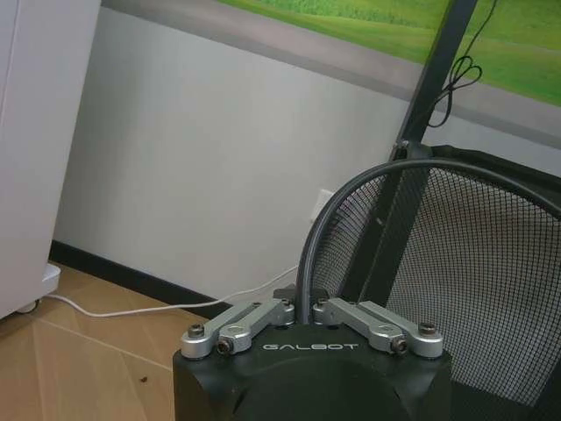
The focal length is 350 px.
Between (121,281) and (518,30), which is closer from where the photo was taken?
(518,30)

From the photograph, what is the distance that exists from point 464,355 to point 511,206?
0.40 metres

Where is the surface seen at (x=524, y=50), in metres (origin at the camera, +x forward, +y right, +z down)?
(0.752, 0.533, -0.356)

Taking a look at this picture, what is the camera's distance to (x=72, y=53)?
57.5 centimetres

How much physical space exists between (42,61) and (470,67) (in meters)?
0.82

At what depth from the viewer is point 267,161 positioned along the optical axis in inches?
33.62

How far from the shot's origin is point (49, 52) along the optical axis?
1.736 ft

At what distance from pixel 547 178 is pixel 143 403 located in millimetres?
748

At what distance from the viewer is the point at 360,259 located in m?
0.73

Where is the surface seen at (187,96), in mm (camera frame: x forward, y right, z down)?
(850, -231, -288)

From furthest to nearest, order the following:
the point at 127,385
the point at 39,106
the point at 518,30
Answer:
the point at 518,30, the point at 127,385, the point at 39,106

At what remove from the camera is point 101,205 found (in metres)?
0.92

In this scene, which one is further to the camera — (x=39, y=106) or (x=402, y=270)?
(x=402, y=270)

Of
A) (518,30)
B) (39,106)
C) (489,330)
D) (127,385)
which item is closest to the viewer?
(39,106)

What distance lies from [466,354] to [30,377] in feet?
3.13

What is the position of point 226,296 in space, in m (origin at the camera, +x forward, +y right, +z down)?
(0.922, -0.145, 0.221)

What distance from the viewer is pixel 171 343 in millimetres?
785

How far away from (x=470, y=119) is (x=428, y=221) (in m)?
0.25

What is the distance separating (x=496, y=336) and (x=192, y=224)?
824 mm

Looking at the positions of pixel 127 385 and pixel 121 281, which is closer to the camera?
pixel 127 385

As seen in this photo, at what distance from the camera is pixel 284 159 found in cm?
84.8

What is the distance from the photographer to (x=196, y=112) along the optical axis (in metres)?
0.85

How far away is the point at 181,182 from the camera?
887mm
